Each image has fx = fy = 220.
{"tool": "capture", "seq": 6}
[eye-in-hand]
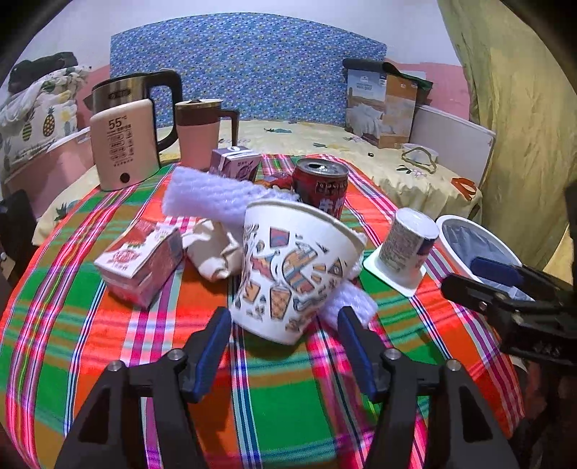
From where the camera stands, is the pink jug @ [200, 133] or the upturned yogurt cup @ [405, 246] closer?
upturned yogurt cup
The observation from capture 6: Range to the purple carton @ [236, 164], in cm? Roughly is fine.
23
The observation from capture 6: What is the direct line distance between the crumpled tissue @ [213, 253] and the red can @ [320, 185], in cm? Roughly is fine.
10
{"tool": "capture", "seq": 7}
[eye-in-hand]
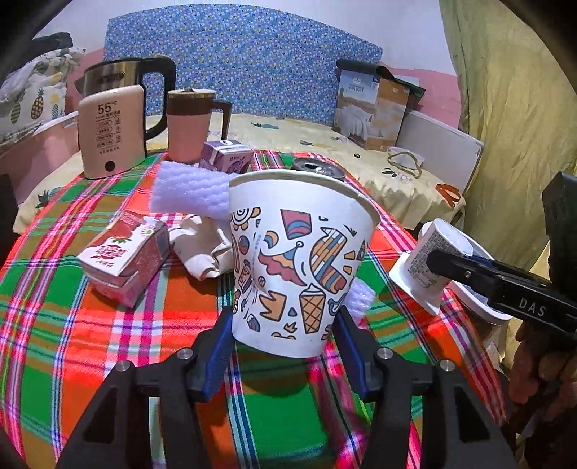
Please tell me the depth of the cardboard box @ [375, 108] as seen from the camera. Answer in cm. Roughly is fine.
102
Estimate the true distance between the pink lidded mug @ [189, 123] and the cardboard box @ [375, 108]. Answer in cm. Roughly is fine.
117
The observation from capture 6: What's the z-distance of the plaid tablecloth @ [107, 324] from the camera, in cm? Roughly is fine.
13
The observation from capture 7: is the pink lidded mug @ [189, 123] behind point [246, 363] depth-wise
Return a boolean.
true
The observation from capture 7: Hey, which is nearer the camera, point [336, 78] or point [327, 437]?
point [327, 437]
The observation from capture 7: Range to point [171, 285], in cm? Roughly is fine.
16
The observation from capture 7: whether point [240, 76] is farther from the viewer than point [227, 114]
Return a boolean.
true
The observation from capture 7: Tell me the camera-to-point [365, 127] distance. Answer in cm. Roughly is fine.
114
